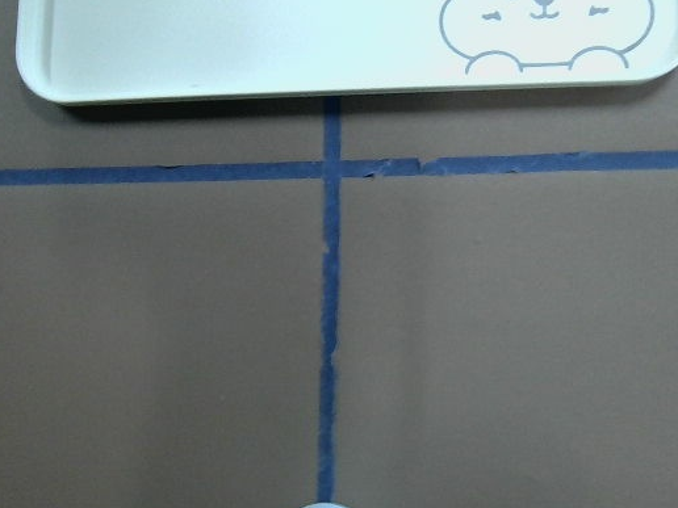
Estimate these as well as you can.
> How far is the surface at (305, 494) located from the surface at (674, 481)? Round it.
19 cm.
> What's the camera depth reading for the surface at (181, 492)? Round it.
33 cm.
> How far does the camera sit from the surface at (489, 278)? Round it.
33 cm.
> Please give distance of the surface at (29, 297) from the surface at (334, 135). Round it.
20 cm.
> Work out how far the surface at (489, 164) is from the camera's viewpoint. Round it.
33 cm.
